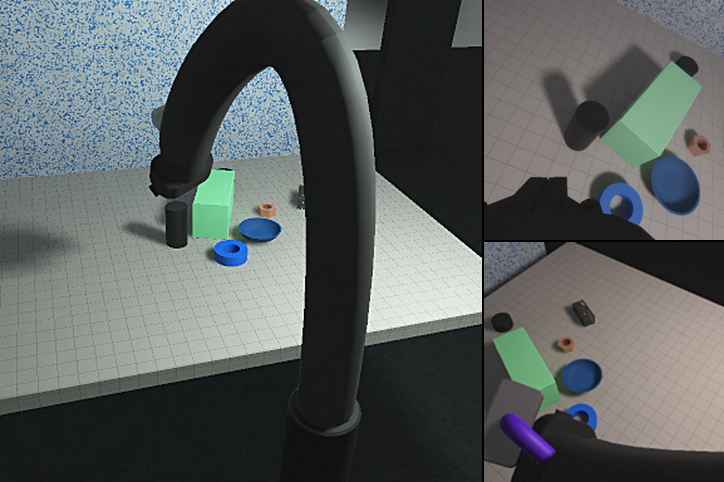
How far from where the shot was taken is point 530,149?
264mm

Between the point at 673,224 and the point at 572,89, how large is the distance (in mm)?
249

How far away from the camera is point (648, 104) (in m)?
0.269

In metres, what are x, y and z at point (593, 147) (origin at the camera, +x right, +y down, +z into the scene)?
(-0.016, 0.040, 0.296)

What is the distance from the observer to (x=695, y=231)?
298mm

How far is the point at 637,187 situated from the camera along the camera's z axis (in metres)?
0.295

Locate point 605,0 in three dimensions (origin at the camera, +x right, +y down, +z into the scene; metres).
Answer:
(0.004, -0.270, 0.453)

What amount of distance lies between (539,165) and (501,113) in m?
0.089

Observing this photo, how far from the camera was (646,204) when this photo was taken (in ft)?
0.949

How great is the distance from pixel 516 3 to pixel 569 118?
0.246 m

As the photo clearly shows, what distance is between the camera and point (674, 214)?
0.974 feet

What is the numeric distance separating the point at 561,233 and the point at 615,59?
14.77 inches

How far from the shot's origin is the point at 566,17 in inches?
15.31

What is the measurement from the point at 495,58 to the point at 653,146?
10.40 inches

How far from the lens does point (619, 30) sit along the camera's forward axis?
16.76 inches

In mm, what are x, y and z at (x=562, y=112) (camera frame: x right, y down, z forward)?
(-64, -11, 302)

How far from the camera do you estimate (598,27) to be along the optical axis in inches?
16.09
